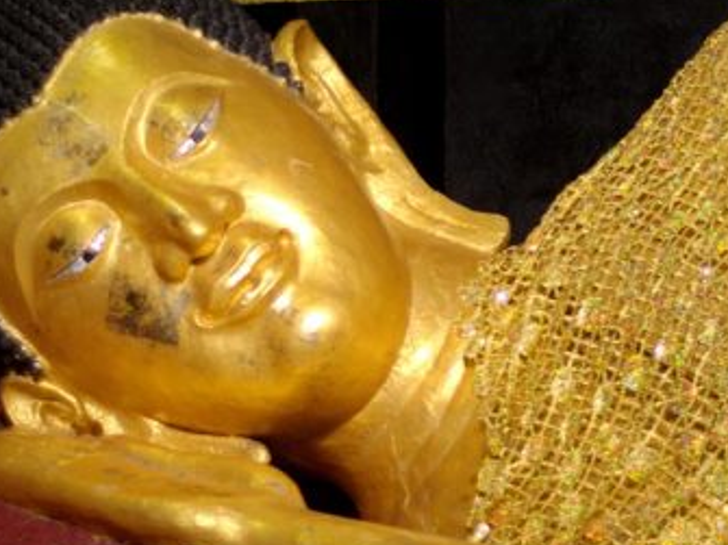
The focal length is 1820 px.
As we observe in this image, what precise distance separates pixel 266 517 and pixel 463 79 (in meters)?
1.45

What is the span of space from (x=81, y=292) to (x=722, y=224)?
97 cm

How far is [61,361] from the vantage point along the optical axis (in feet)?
9.34

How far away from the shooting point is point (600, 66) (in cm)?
364

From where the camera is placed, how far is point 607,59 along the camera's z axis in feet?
11.9

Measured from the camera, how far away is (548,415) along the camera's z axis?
2692 millimetres

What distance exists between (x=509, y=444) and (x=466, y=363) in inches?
6.1

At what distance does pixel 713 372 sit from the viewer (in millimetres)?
2578

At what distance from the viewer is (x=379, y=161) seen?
9.95 feet

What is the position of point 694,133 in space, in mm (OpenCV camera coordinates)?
(522, -220, 2855)

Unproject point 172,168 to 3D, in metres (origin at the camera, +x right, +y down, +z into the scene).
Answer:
(-0.28, -0.16, 2.75)

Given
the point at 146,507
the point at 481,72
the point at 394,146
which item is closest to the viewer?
the point at 146,507

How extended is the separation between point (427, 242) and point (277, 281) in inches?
13.8

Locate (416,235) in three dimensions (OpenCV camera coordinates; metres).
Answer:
(0.08, -0.06, 2.95)

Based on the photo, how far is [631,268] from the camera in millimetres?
2725

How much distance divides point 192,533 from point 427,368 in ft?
1.62

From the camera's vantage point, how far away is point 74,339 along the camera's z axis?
9.15 feet

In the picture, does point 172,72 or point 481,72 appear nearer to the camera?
point 172,72

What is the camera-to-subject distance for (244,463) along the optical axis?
2718 millimetres

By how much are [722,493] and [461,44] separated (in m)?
1.45

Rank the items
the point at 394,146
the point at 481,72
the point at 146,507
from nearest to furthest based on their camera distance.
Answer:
the point at 146,507 → the point at 394,146 → the point at 481,72
